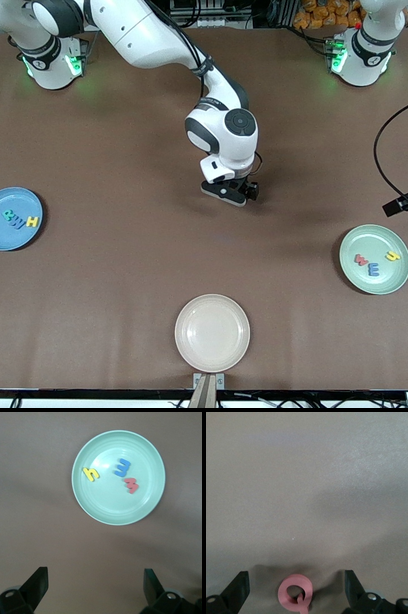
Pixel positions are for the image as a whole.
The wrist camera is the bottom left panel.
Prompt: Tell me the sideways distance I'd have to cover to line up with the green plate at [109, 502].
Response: 0.017 m to the right

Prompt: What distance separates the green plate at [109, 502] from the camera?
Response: 0.381 m

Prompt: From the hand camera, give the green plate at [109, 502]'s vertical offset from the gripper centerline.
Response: 0.072 m up

